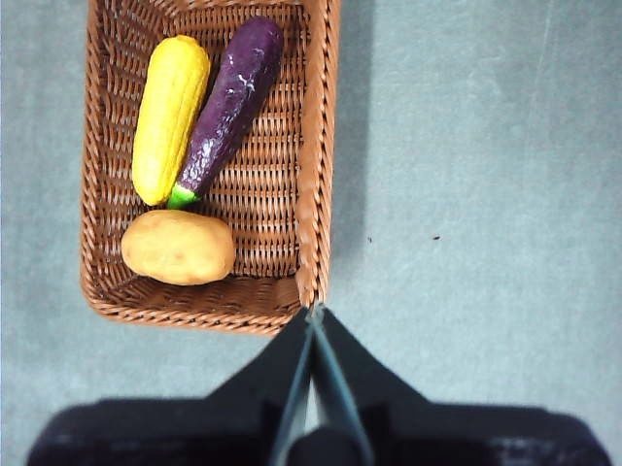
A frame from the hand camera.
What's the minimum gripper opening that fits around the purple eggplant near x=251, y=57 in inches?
1.4
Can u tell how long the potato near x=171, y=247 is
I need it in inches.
3.3
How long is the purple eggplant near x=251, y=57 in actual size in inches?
5.8
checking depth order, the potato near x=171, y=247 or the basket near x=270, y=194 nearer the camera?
potato
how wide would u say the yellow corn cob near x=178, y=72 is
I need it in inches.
1.7
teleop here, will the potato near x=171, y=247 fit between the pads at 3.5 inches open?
Yep.
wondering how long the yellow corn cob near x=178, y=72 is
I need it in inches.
5.1
